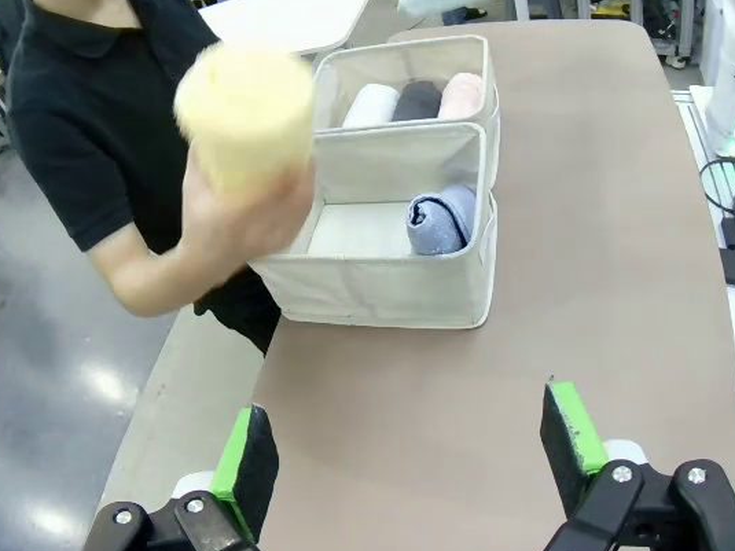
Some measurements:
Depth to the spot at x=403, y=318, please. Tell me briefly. The distance from the camera to the spot at x=403, y=318 is 23.6 in.
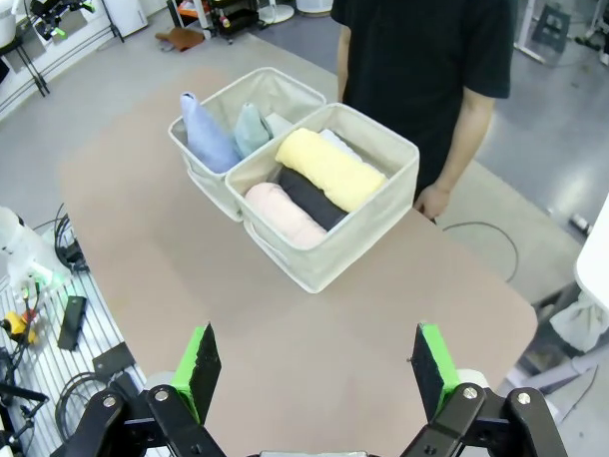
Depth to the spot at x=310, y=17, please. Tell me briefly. The distance from the camera to the spot at x=310, y=17 is 114.3 in.
